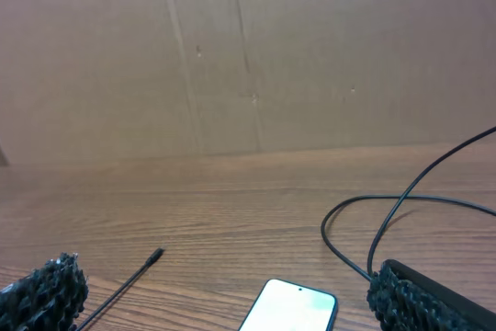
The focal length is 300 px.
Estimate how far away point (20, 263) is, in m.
0.45
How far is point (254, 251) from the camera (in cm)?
36.9
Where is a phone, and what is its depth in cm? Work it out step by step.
Position in the image: (293, 307)
Edge pixels: (253, 305), (336, 305)
Span in pixels = 336 - 253 = 83 px
Physical span ≈ 7.8 cm
Depth = focal length · physical span / span in pixels = 300 · 7.8 / 83 = 28.2 cm
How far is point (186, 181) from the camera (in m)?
0.59
